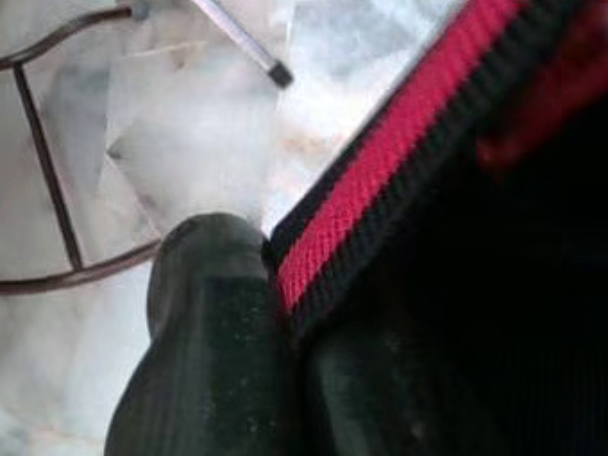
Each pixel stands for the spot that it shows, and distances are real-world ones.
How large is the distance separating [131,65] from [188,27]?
11.8 centimetres

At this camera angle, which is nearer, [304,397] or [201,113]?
[304,397]

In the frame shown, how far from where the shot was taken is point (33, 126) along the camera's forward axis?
1.002 m

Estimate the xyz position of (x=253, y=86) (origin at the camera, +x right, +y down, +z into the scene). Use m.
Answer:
(-0.071, -0.195, 1.001)

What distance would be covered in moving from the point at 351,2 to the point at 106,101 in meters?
0.435

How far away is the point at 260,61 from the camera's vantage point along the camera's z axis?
95.1 cm

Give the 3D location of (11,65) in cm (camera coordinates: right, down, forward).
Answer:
(-45.3, -25.2, 108.1)

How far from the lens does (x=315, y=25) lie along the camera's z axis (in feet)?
3.194

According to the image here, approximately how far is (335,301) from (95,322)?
1018 mm

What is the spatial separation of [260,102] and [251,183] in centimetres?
11.4

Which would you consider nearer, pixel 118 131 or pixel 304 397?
pixel 304 397

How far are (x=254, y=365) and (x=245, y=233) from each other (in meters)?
0.021

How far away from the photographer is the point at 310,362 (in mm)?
66

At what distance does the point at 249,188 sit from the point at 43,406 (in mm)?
448

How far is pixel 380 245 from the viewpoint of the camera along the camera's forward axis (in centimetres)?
6.5

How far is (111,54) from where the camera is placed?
117.2 centimetres

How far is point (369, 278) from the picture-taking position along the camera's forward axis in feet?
0.219

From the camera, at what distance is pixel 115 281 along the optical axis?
103.2cm

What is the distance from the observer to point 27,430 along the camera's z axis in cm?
104.6

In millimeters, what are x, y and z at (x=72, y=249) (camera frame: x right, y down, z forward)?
(-296, 28, 907)
